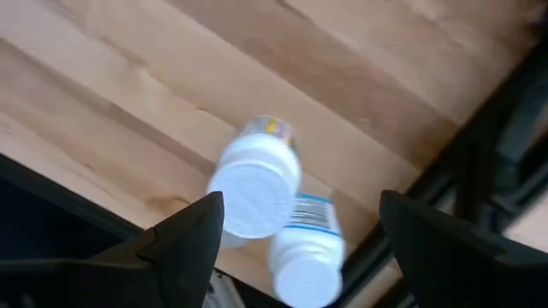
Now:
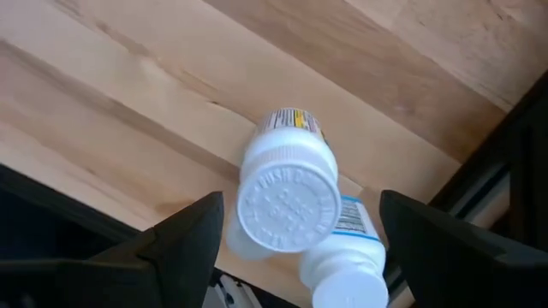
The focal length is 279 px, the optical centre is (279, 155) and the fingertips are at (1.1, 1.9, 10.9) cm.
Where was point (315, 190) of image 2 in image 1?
[272, 186]
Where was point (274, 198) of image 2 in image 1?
[239, 192]
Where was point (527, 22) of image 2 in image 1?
[476, 49]
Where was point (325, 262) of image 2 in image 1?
[288, 251]
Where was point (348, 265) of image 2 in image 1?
[306, 254]
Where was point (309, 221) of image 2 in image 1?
[267, 212]
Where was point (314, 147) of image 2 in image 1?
[277, 151]
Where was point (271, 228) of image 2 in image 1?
[236, 216]
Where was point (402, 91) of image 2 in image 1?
[369, 105]
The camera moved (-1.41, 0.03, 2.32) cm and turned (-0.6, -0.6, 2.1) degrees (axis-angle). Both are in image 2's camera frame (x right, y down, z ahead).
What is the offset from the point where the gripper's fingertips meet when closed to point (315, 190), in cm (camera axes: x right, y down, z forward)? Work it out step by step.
In image 1: (272, 186)
Lens distortion: small
Corrected for the turn = (272, 186) rotated by (0.6, 0.6, -2.1) degrees = (276, 183)
Shift in x = 276 - 315 = -39 px
Pixels from centre = 276 - 279 = -3 px
Depth = (focal length · move right - pixels from centre · move ahead) / shift = (279 · (-1.41) - (-3) · 2.32) / (-39) = (-393.39 - (-6.96)) / (-39) = -386.43 / (-39) = 9.9 cm
Right of the camera = (x - centre x) · depth / focal length = (315 - 279) · 9.9 / 279 = 1.3 cm
Down from the camera = (y - centre y) · depth / focal length = (190 - 155) · 9.9 / 279 = 1.2 cm
From the fingertips = (right, down, depth) - fingertips = (1.3, 1.2, 9.9) - (1.1, 1.9, 10.9) = (0.2, -0.7, -1.0) cm
If I closed now, would that point be between the fingertips? yes
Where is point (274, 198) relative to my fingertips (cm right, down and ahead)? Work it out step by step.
In image 1: (239, 192)
Lens distortion: small
Corrected for the turn = (239, 192) rotated by (0.6, 0.6, -2.1) degrees = (243, 190)
Shift in x = 243 - 274 = -31 px
Pixels from centre = 243 - 279 = -36 px
Depth = (focal length · move right - pixels from centre · move ahead) / shift = (279 · (-1.41) - (-36) · 2.32) / (-31) = (-393.39 - (-83.52)) / (-31) = -309.87 / (-31) = 10.0 cm
Right of the camera = (x - centre x) · depth / focal length = (274 - 279) · 10.0 / 279 = -0.2 cm
Down from the camera = (y - centre y) · depth / focal length = (198 - 155) · 10.0 / 279 = 1.5 cm
From the fingertips = (right, down, depth) - fingertips = (-0.2, 1.5, 10.0) - (1.1, 1.9, 10.9) = (-1.3, -0.4, -0.9) cm
If I closed now, would that point be between the fingertips? yes
